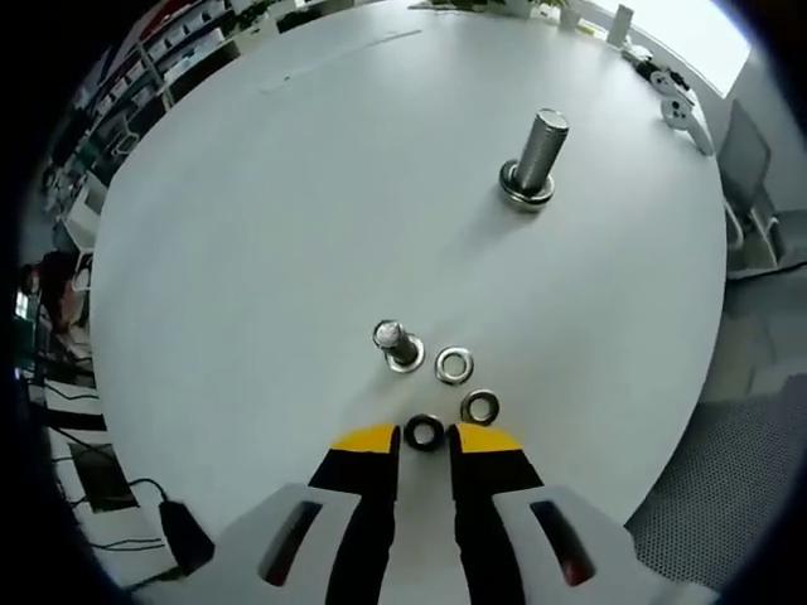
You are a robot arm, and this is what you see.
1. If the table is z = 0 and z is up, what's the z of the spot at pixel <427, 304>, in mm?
approx. 0 mm
